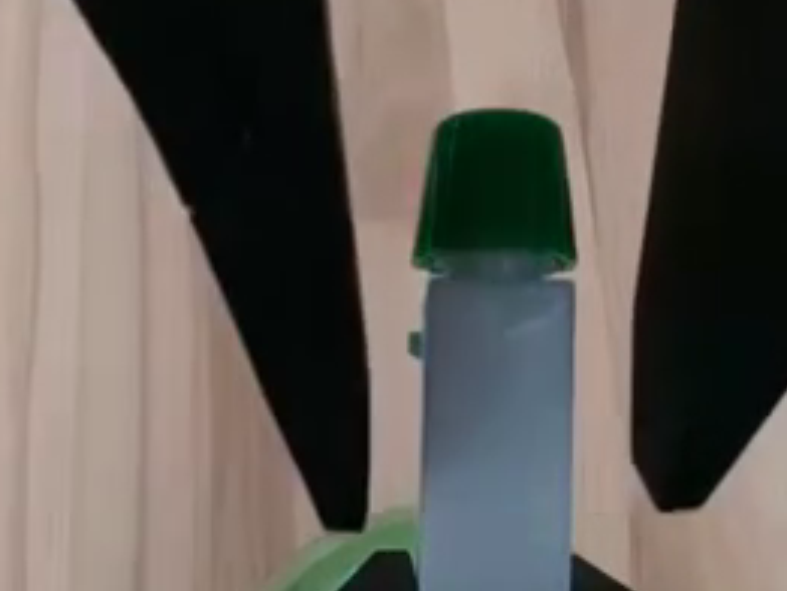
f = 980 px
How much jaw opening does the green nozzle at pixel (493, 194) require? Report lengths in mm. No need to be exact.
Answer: about 13 millimeters
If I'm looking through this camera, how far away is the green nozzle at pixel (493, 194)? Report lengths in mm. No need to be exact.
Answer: about 88 millimeters
